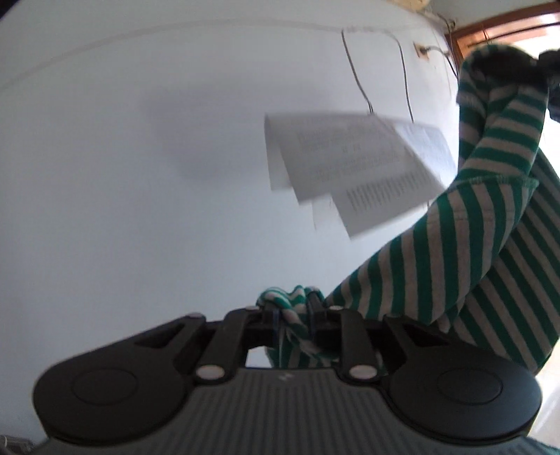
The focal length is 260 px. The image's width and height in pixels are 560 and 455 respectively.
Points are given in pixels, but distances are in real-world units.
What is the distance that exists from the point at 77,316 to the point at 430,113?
139.8 cm

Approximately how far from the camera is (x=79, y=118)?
15.70 inches

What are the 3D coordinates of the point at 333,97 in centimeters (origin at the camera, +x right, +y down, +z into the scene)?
(13.1, -39.5, 68.6)

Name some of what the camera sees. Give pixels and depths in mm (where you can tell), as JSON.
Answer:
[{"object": "green-and-white striped garment", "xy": [437, 245]}, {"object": "white wall", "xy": [139, 139], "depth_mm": 479}]

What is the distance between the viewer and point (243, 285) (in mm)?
630

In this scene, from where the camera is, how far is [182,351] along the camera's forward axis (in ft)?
0.214

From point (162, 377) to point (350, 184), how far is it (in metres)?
0.403

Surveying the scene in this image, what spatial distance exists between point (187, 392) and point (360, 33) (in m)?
1.057

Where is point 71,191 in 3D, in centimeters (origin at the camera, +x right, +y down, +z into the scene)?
(-47.8, -9.0, 41.9)

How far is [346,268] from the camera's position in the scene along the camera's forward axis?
766mm

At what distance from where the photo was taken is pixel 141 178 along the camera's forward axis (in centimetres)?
49.5

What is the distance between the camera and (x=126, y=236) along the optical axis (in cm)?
49.5

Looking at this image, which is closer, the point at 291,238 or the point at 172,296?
the point at 172,296

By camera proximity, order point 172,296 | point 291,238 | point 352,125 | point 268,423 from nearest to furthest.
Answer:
point 268,423 → point 352,125 → point 172,296 → point 291,238

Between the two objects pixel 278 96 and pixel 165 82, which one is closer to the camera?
pixel 165 82

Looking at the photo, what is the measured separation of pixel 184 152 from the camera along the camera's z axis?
1.741 feet

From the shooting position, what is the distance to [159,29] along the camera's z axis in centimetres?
44.7

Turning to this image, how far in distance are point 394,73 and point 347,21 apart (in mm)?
269
